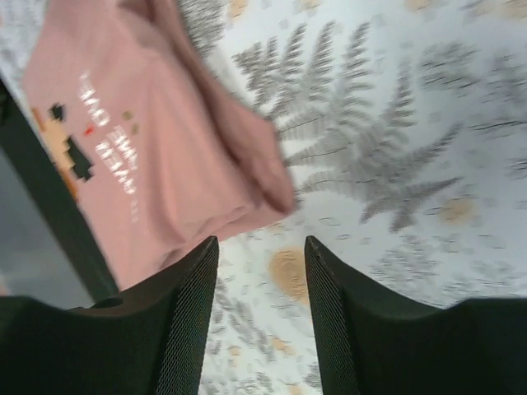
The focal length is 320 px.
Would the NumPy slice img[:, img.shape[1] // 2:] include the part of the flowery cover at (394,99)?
Yes.

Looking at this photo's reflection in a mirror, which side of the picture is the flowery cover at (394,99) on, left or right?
Left.

